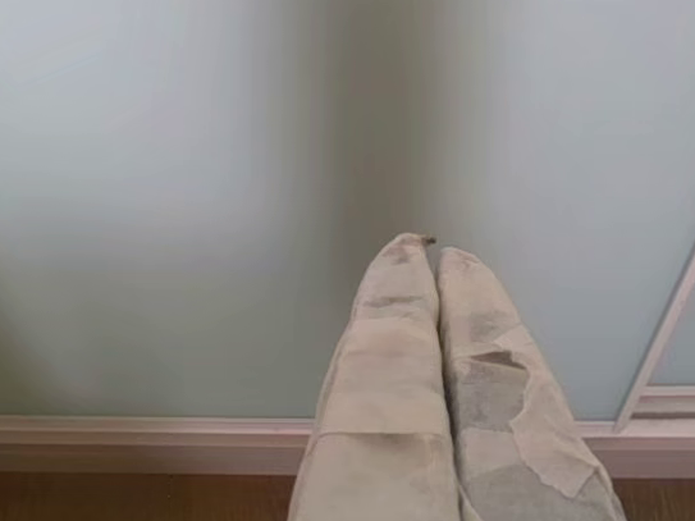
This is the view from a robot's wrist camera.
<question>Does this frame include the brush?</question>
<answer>No.</answer>
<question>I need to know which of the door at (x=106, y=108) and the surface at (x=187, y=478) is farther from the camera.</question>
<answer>The surface at (x=187, y=478) is further away.</answer>
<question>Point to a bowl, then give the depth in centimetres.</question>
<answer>I can't tell, because I don't see any bowl.</answer>
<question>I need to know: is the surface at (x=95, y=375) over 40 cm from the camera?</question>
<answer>Yes.</answer>
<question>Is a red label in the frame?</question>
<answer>No.</answer>
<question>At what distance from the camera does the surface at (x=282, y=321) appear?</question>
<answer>Maybe 66.5 cm.</answer>
